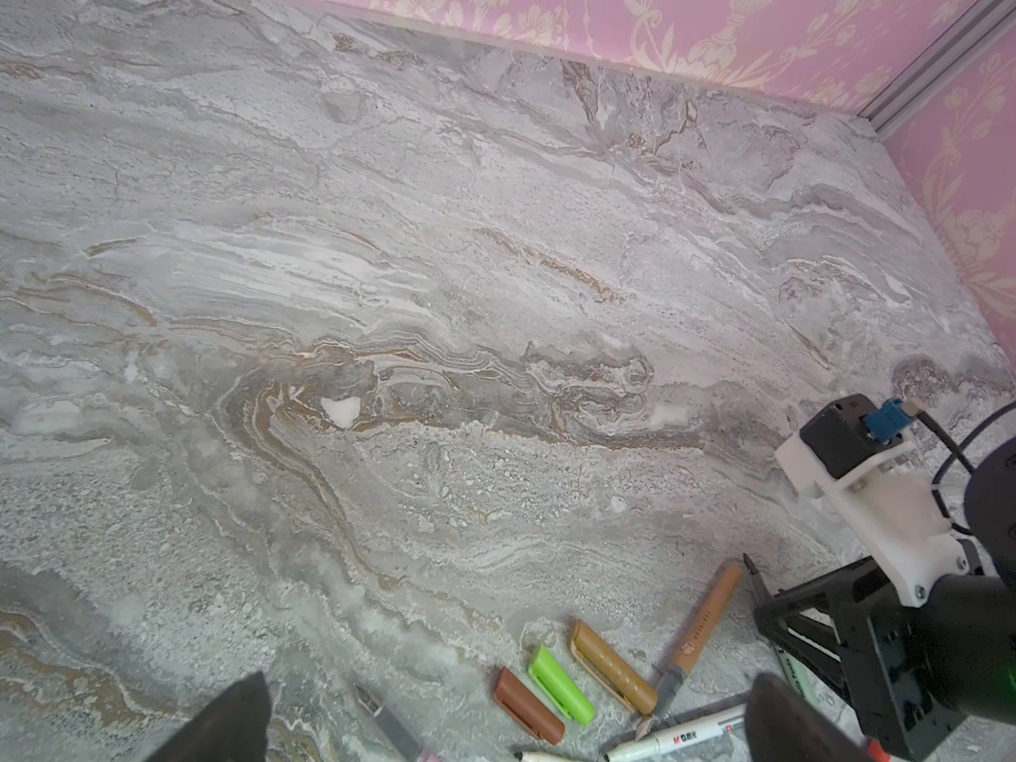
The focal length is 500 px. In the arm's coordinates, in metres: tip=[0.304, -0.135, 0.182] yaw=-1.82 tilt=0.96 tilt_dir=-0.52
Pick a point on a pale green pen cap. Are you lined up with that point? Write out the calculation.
Pale green pen cap: at (544, 670)
Spot straight below the gripper: (379, 679)
Gap right in the image: about 0.082 m
Gap up in the image: about 0.003 m
Image right, in the arm's axes = (cos(yaw), sin(yaw)) = (cos(-1.82), sin(-1.82)) = (-0.247, -0.969)
Image up, in the arm's axes = (-sin(yaw), cos(yaw)) = (0.969, -0.247)
Move = gap right * image right + gap up * image up = 0.082 * (-0.247, -0.969) + 0.003 * (0.969, -0.247) = (-0.017, -0.080) m
New position = tip + move = (0.304, -0.135) + (-0.017, -0.080) = (0.287, -0.215) m
Distance to move = sqrt((-0.017)^2 + (-0.080)^2) = 0.082 m
Lined up (within 0.02 m)? 0.082 >= 0.02, so no
